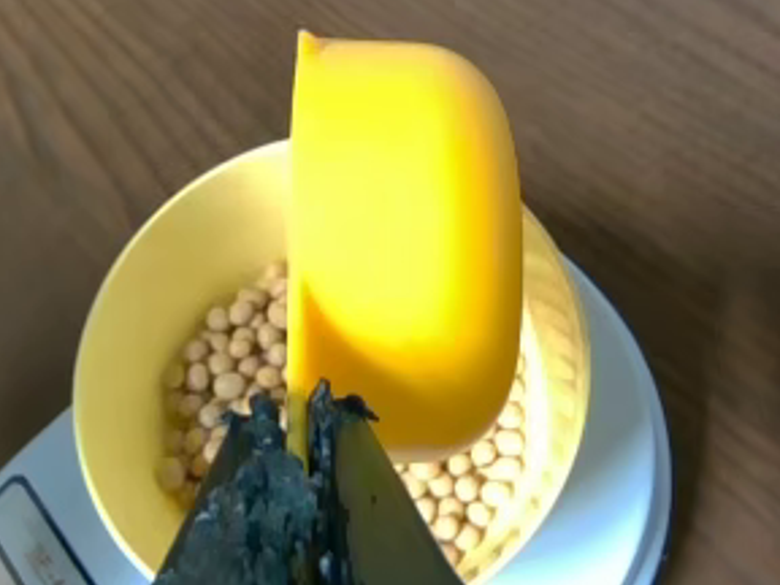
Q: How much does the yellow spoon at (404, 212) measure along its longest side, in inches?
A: 2.2 in.
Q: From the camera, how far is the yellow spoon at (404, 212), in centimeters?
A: 11.0 cm.
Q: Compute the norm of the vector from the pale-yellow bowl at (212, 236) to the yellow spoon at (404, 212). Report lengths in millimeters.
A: 135 mm.
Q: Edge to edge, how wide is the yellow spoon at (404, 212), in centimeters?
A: 3.1 cm.
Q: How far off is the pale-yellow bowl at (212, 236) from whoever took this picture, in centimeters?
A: 24.0 cm.
